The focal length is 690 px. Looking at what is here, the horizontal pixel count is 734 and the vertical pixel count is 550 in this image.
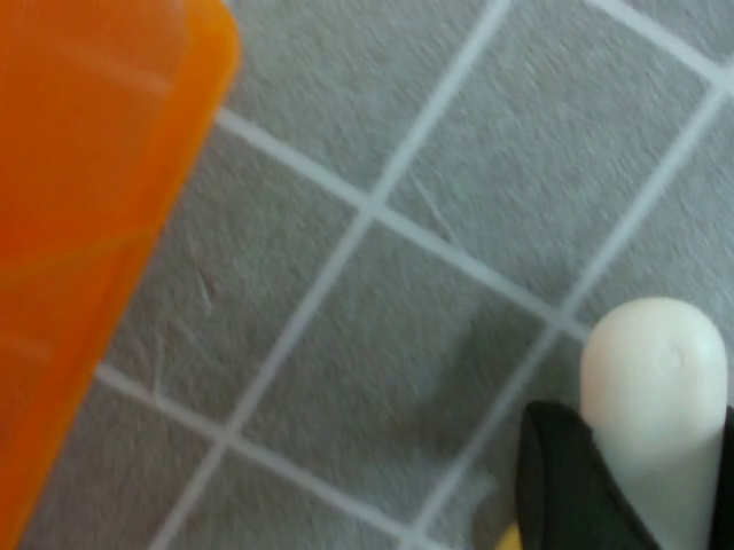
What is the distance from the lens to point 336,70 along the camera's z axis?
13.8 centimetres

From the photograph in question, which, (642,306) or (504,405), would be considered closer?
(642,306)

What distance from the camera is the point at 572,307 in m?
0.145

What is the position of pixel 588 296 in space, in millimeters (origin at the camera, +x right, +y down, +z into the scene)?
(47, 2, 145)

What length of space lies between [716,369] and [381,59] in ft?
0.277

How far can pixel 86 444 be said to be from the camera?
0.485ft

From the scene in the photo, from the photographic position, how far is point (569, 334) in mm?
146

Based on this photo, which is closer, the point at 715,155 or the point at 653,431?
the point at 653,431

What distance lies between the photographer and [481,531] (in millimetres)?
152

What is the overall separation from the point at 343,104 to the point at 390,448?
0.239 feet

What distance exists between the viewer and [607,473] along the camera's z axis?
8.8 cm

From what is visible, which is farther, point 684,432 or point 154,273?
point 154,273

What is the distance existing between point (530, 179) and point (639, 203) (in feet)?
0.075

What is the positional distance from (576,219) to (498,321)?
2.6 cm

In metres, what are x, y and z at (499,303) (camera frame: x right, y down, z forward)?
(0.028, 0.004, 0.145)

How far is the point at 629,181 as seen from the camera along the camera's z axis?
14.2cm

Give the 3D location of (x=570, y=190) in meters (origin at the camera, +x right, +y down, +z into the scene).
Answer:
(0.042, -0.019, 0.142)

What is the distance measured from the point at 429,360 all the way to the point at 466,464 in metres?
0.025

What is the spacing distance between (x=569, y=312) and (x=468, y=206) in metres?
0.031

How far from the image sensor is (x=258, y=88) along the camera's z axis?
13.8 centimetres

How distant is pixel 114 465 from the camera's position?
0.148 m
